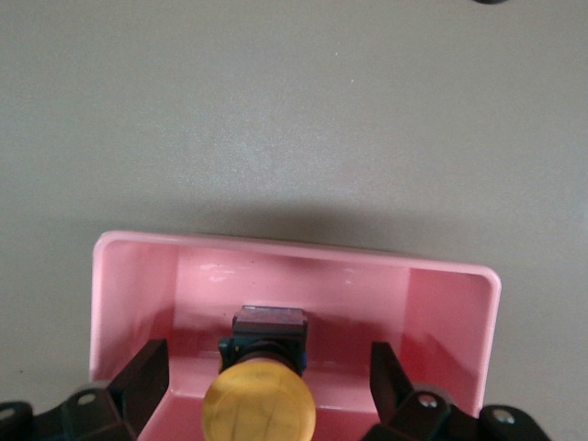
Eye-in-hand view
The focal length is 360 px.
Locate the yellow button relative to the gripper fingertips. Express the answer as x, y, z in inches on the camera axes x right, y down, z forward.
(-0.1, 0.0, -1.9)
